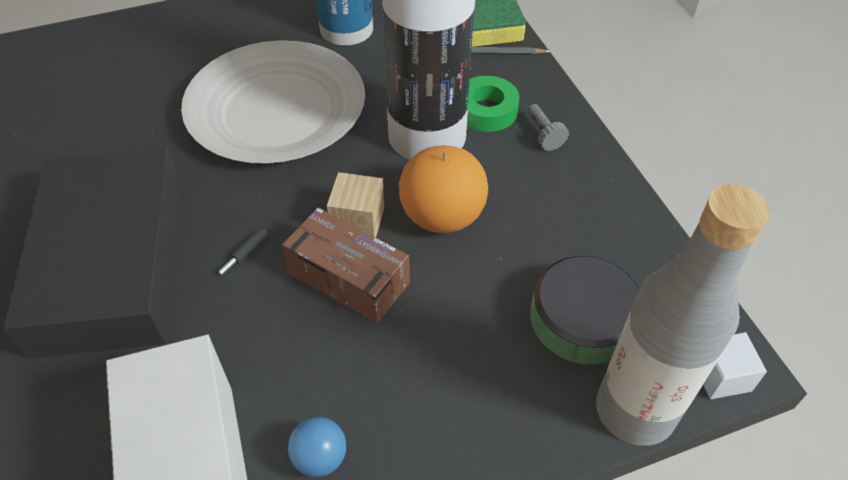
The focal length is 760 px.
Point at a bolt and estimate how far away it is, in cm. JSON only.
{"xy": [548, 130], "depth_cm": 71.3}
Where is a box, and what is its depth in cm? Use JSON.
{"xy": [347, 264], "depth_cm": 59.9}
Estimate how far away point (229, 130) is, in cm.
74.2
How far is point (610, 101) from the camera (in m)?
2.161
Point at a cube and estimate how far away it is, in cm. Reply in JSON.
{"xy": [358, 201], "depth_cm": 64.1}
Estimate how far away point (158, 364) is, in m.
0.497
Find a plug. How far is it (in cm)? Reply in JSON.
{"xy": [245, 249], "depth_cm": 64.6}
